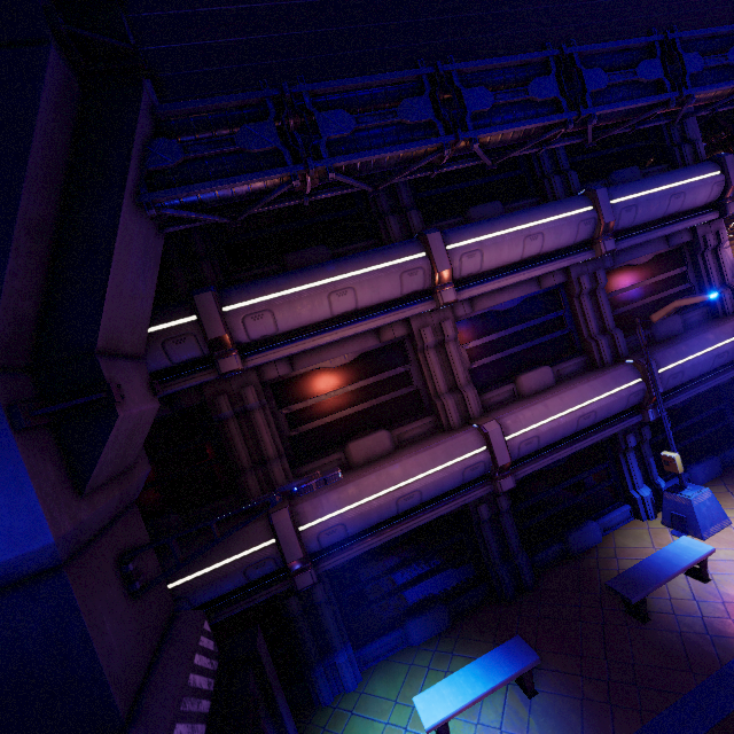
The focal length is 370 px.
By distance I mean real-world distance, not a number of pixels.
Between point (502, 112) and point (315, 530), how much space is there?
28.1ft

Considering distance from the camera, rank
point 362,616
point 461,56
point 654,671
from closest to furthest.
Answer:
point 654,671 → point 461,56 → point 362,616

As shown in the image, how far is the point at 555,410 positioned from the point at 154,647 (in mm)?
9086

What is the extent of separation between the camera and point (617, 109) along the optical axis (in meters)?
6.75

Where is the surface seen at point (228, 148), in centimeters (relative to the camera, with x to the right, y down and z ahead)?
(-191, -302, 507)

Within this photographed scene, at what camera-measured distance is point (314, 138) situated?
221 inches

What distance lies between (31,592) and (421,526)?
25.3ft

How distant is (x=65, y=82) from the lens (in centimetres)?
398

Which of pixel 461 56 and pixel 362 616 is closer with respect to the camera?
pixel 461 56

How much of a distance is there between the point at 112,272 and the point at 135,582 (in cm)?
410

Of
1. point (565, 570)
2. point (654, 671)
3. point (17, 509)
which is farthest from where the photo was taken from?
point (565, 570)

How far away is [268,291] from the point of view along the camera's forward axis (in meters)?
7.48

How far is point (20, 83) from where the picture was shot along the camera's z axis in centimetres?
362

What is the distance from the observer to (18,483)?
139 inches

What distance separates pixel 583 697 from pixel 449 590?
344cm

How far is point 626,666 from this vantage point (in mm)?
7004

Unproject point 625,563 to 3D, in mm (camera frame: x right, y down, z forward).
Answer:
(6617, 5033, 9391)

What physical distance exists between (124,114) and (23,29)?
0.97 m

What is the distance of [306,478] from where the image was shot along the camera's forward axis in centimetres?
565

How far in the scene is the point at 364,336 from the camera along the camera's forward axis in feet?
29.8

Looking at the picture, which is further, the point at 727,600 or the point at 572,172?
the point at 572,172

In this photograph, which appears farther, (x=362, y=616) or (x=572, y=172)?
(x=572, y=172)

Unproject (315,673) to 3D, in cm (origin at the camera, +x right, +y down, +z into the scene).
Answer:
(-114, 685, 820)
